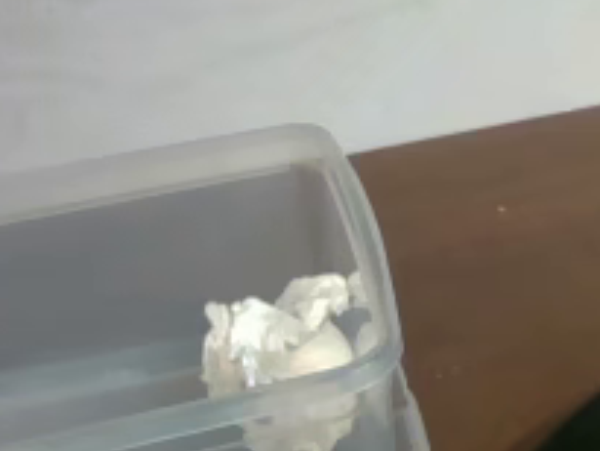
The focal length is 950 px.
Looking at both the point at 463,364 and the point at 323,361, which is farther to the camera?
the point at 463,364

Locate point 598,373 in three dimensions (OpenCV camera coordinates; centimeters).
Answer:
(12.6, 6.3, 38.7)

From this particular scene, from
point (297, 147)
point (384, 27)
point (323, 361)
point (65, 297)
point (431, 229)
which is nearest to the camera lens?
point (323, 361)

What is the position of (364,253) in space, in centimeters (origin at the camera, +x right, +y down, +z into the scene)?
(2.1, 0.9, 29.7)

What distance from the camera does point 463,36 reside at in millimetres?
613

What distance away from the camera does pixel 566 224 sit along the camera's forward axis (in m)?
0.505

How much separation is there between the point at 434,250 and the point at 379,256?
217 mm

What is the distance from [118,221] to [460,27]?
296 millimetres

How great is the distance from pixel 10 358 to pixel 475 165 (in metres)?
0.294

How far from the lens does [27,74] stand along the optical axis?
59.5 cm

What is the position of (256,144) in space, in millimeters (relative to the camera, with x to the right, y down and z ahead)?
(-16, -32, 396)

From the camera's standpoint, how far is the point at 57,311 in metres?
0.429

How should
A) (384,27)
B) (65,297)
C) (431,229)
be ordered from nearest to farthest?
(65,297) < (431,229) < (384,27)

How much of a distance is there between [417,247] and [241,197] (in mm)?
142

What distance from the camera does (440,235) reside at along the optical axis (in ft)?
1.695

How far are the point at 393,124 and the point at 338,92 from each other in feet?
0.143

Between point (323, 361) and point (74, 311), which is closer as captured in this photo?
point (323, 361)

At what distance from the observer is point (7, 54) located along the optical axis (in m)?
0.589

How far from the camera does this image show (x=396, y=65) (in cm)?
61.6

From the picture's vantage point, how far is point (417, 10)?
602mm

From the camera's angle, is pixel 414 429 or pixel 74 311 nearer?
pixel 414 429

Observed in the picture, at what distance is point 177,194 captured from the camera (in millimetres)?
402

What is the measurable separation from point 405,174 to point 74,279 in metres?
0.241
